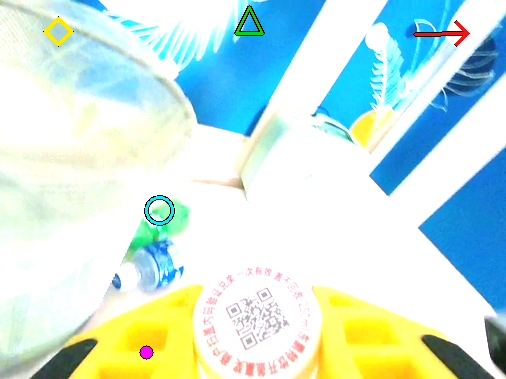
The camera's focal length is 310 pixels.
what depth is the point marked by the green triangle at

21.2 inches

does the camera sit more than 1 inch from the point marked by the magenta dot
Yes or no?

yes

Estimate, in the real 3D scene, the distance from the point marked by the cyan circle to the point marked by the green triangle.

14.2 inches

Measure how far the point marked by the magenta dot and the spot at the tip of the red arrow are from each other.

36.9 inches

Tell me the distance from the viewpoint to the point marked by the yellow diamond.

12.5 inches

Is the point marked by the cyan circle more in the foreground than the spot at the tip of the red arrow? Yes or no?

yes

